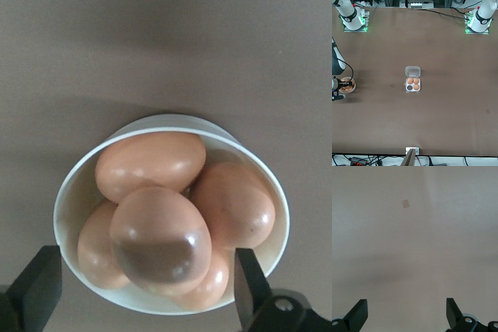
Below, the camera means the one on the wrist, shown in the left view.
Please report the distance between the lens and the top egg at <158, 239>. Answer in a sentence.
The top egg at <158, 239> appears at a camera distance of 15.1 cm.
How far must I translate sideways so my jaws align with the top egg at <158, 239>? Answer in a sentence.
The lateral move that lines the hand up with the top egg at <158, 239> is 0.4 cm to the right.
As viewed from the wrist camera, by how much is the top egg at <158, 239> above or below the gripper's line? Answer in a sentence.
In the wrist view, the vertical jog that puts the tool tip in line with the top egg at <158, 239> is 1.5 cm up.
